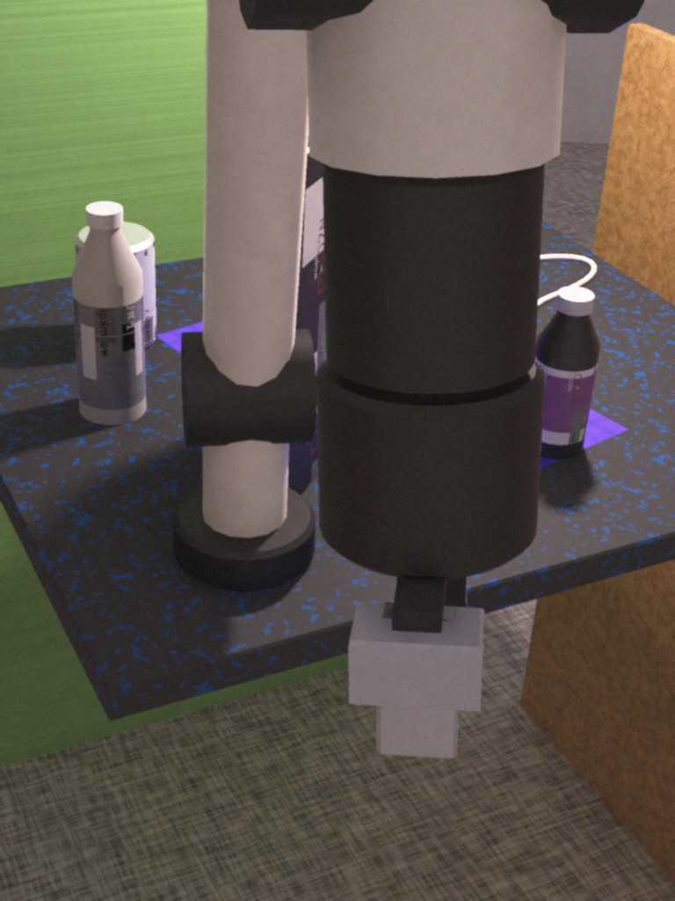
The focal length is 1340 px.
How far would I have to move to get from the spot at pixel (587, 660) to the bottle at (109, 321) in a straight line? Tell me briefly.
Approximately 1.10m.

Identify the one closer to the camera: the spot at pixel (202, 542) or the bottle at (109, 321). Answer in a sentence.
It looks like the spot at pixel (202, 542) is nearer.

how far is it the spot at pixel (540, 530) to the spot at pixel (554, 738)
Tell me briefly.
Looks like 1.12m.

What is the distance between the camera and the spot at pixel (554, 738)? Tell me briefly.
2.11m.

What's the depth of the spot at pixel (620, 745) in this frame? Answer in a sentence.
I'd estimate 1.94m.

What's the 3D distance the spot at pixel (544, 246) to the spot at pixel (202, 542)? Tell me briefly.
Roughly 0.75m.

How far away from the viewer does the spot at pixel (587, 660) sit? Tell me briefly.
Close to 1.98m.

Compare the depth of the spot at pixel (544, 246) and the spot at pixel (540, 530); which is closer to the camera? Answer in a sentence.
The spot at pixel (540, 530) sits closer.

